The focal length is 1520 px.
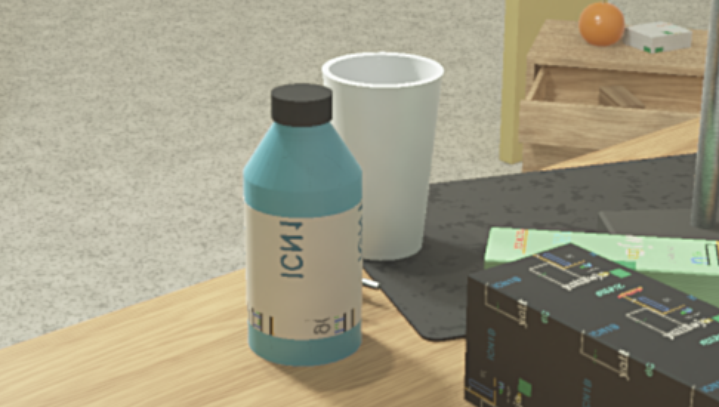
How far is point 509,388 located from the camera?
0.69 m

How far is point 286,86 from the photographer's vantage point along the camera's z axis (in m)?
0.74

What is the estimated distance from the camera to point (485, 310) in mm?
696

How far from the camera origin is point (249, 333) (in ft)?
2.54

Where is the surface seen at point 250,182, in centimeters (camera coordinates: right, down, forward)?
(-5.2, -1.0, 73.7)

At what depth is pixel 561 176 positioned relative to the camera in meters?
1.01

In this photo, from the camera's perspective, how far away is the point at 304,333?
0.75 metres

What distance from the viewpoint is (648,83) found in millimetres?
2509

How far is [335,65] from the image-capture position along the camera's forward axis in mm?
874

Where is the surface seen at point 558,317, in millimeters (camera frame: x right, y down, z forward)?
(87, 50, 658)

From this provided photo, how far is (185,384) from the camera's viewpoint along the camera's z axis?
2.431 feet

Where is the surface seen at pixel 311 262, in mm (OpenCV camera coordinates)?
(-23, 29, 738)
